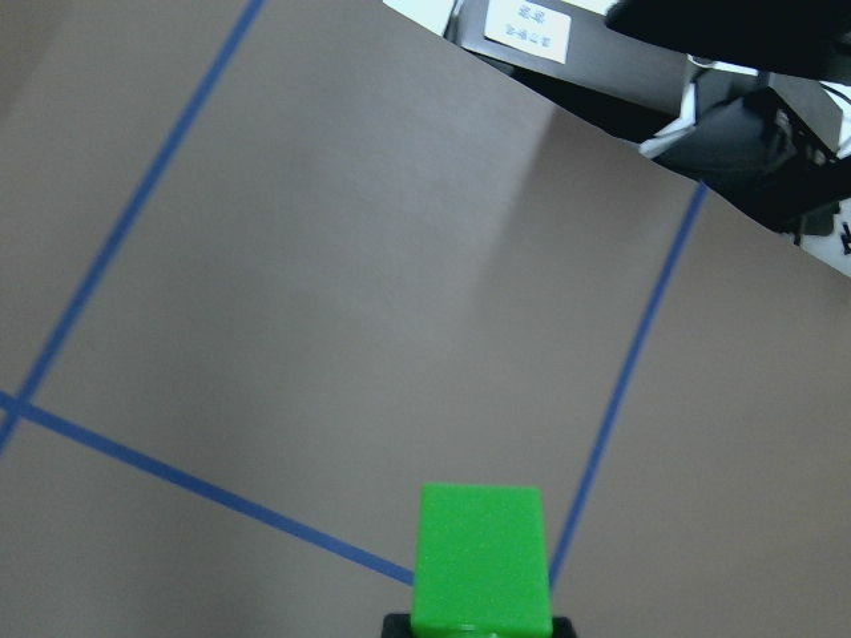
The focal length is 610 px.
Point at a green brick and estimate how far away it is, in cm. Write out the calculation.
Pixel: (480, 584)
Edges: (416, 560), (545, 560)
Size in the image = 545 - 416 = 129 px
True size: about 3.0 cm
Depth = focal length * true size / size in the image = 610 * 3.0 / 129 = 14.2 cm
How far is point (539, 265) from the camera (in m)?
0.511
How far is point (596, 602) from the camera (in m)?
0.489
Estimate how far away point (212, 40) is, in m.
0.469
